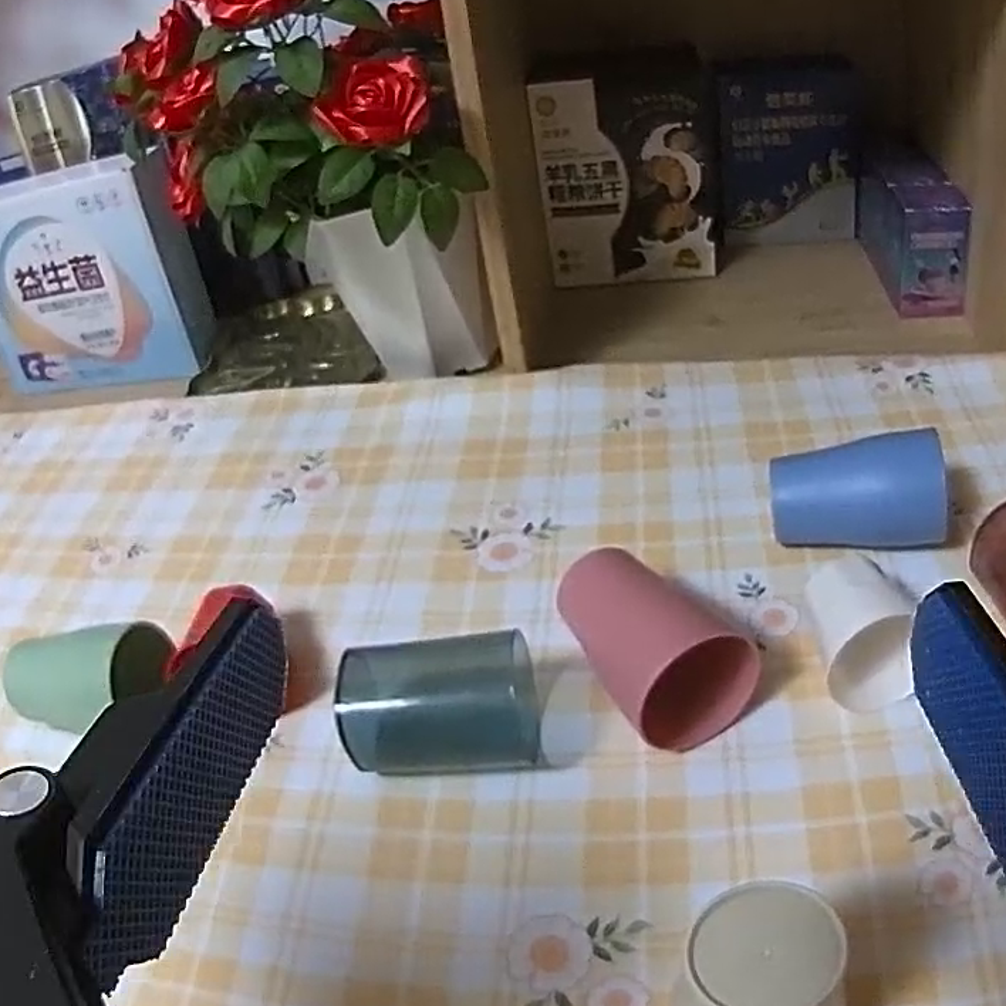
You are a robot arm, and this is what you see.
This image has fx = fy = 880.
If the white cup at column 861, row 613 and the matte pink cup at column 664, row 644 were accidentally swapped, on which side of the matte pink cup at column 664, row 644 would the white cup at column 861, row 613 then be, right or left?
left
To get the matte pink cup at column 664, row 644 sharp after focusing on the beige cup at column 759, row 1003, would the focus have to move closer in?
no
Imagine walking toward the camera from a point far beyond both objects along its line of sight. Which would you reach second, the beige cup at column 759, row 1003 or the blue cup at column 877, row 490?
the beige cup
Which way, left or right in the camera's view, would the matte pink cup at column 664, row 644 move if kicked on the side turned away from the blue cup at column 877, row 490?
right
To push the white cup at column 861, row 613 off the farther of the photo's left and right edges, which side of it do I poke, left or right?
right
